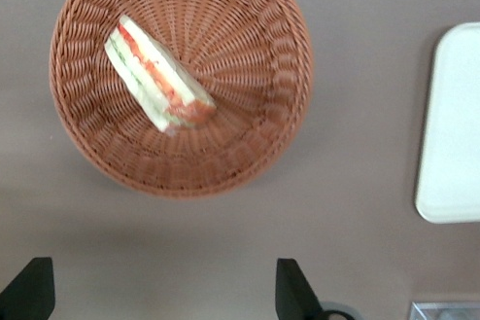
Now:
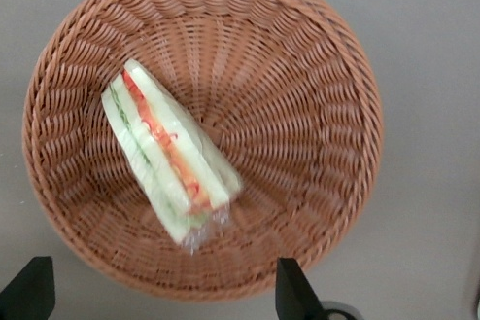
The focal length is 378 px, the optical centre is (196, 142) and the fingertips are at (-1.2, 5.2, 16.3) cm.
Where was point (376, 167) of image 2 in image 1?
[311, 81]
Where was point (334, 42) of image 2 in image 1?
out of view
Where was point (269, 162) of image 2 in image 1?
[235, 88]
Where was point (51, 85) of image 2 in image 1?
[67, 38]
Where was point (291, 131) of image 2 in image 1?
[248, 63]
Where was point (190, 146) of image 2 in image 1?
[169, 68]
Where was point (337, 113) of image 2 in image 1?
[280, 44]
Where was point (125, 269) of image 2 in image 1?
[132, 177]
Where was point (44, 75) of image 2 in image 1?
[61, 30]
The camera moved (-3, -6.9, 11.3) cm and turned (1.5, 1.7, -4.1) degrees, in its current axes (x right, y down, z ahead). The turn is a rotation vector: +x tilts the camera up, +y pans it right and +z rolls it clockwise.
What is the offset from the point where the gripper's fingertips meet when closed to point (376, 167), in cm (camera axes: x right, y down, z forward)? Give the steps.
In image 1: (311, 81)
Lens distortion: small
With the camera's turn undone = (311, 81) rotated by (-1.5, -1.7, 4.1) degrees = (302, 99)
Shift in x = 302 - 376 = -74 px
Pixels from centre = 302 - 196 = 106 px
Depth = (focal length × move right - pixels from centre × move ahead) / shift = (378 × (-3) - 106 × 11.3) / (-74) = (-1134 - 1197.8) / (-74) = -2331.8 / (-74) = 31.5 cm
Right of the camera = (x - centre x) × depth / focal length = (376 - 196) × 31.5 / 378 = 15.0 cm
Down from the camera = (y - centre y) × depth / focal length = (167 - 142) × 31.5 / 378 = 2.1 cm
Offset = (right, down, depth) - fingertips = (15.0, 2.1, 31.5) - (-1.2, 5.2, 16.3) = (16.2, -3.1, 15.2) cm
Is that point where the fingertips would close? no
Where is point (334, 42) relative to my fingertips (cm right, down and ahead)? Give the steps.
In image 1: out of view, so can't triangulate
Depth ≈ 28.0 cm
Right of the camera = (x - centre x) × depth / focal length = (334 - 196) × 28.0 / 378 = 10.2 cm
Down from the camera = (y - centre y) × depth / focal length = (42 - 142) × 28.0 / 378 = -7.4 cm
Offset = (right, down, depth) - fingertips = (10.2, -7.4, 28.0) - (-1.2, 5.2, 16.3) = (11.4, -12.6, 11.7) cm
Is that point where the fingertips would close? no
